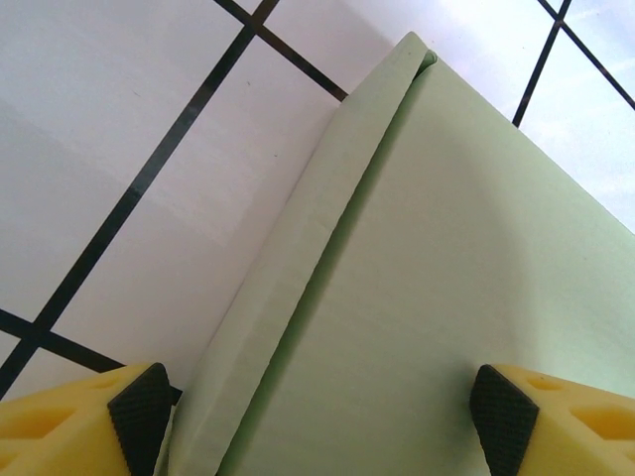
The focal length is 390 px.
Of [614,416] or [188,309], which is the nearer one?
[614,416]

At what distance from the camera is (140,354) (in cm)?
9.8

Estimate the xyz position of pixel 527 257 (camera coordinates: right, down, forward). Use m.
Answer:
(0.058, 0.005, 0.106)

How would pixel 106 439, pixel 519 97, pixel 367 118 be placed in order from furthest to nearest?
1. pixel 519 97
2. pixel 367 118
3. pixel 106 439

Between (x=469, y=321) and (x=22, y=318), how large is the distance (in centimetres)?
10.6

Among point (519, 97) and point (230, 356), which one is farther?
point (519, 97)

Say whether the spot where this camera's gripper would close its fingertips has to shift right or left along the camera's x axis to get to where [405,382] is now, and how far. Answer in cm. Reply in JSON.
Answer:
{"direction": "right", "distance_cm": 1.9}

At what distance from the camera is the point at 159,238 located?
0.332ft

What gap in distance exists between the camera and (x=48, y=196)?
0.092 meters

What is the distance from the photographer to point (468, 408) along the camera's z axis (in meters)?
0.099

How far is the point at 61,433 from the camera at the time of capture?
6.1 centimetres

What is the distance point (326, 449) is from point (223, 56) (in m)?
0.104

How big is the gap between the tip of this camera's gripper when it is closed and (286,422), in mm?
18

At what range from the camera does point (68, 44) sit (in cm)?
9.6

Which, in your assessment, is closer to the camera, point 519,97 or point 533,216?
point 533,216

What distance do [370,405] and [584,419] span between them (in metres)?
0.040

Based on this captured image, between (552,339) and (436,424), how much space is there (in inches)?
1.70

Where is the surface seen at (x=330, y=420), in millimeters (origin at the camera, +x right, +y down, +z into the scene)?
(3, 37, 81)

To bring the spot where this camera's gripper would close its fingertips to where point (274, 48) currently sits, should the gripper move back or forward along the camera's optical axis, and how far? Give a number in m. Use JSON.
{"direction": "forward", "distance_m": 0.023}

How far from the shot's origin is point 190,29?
10.7 cm

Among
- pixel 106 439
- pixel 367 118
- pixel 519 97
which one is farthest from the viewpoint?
pixel 519 97

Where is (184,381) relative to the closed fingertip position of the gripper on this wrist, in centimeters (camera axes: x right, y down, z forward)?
(-3.5, 0.2, 0.7)

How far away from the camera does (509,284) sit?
0.103 metres

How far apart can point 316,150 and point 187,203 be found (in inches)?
1.64

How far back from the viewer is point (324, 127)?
12.2cm

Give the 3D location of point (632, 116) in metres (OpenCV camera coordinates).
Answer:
(0.153, -0.060, 0.187)

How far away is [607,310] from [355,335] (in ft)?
0.283
